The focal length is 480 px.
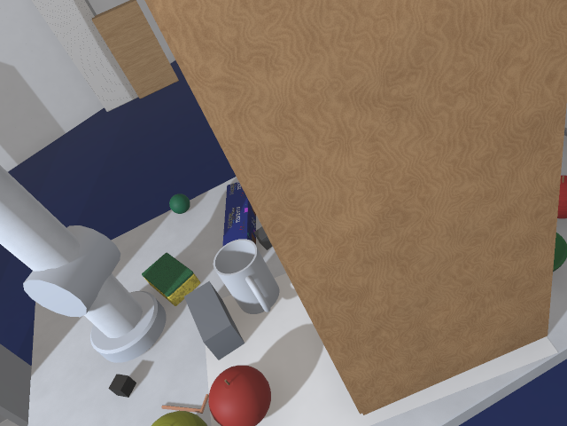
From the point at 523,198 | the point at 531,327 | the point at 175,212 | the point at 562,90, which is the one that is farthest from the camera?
the point at 175,212

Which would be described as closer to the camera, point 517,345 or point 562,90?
point 562,90

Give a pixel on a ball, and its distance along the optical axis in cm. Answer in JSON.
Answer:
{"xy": [179, 203], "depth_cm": 95.0}

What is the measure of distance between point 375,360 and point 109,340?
438 mm

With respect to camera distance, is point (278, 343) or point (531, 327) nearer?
point (531, 327)

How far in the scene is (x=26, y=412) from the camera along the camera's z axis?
114.4 cm

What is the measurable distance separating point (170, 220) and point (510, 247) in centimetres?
69.5

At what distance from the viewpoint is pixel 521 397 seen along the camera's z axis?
1109mm

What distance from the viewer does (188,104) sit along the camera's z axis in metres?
2.83

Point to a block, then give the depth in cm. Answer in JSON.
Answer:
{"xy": [213, 320], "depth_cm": 68.4}

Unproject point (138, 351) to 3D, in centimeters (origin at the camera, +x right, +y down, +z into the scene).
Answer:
(-21.8, 21.0, 74.1)

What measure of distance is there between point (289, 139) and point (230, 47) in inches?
2.78

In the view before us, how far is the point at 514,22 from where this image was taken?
11.62 inches

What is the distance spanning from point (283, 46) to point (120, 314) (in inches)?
22.24

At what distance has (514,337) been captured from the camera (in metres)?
0.54

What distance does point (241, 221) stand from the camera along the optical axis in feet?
2.74

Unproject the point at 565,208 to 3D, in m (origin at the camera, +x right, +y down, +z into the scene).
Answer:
(0.388, -0.007, 0.633)

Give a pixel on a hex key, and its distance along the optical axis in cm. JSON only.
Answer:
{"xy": [188, 408], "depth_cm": 65.2}

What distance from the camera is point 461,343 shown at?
0.52 meters

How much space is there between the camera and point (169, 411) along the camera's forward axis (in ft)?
2.18
